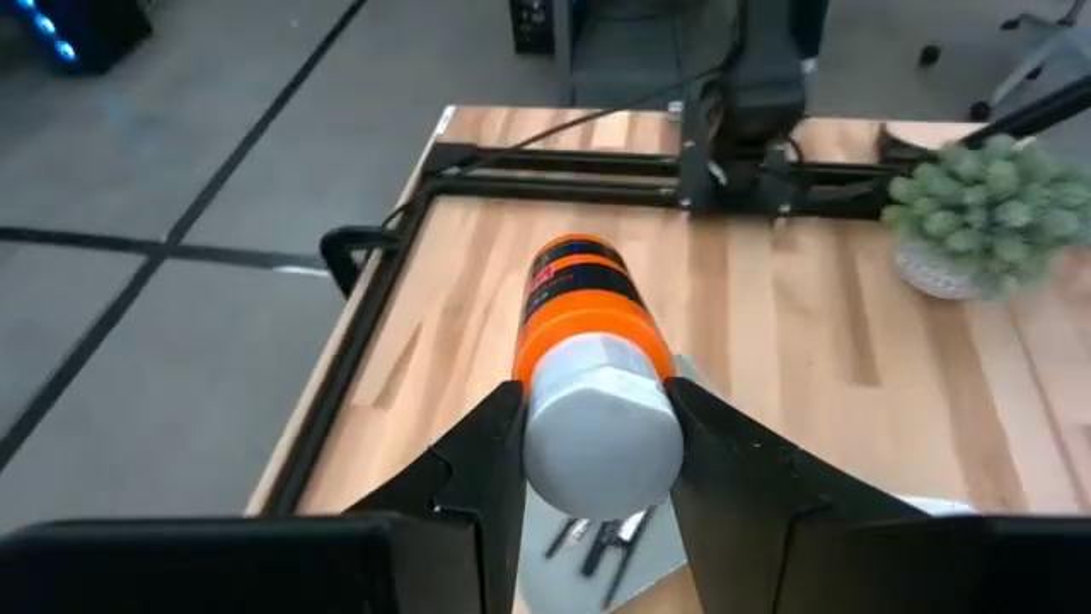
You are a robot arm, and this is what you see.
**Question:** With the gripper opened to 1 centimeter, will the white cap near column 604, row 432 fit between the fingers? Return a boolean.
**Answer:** False

